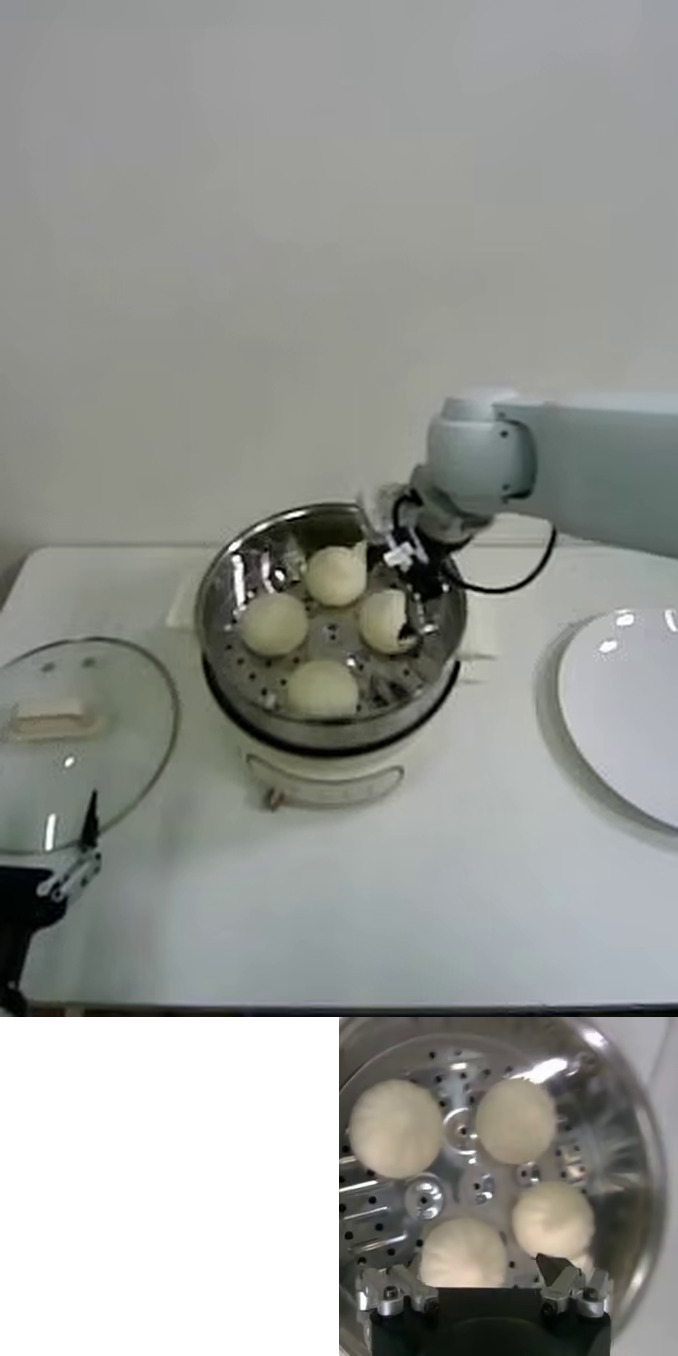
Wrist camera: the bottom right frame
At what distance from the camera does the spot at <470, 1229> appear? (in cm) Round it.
24

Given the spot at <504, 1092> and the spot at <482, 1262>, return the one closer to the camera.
spot at <482, 1262>

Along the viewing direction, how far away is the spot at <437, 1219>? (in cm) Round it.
26

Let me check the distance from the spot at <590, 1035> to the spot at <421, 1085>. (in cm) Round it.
15

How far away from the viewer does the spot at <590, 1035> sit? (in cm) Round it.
26

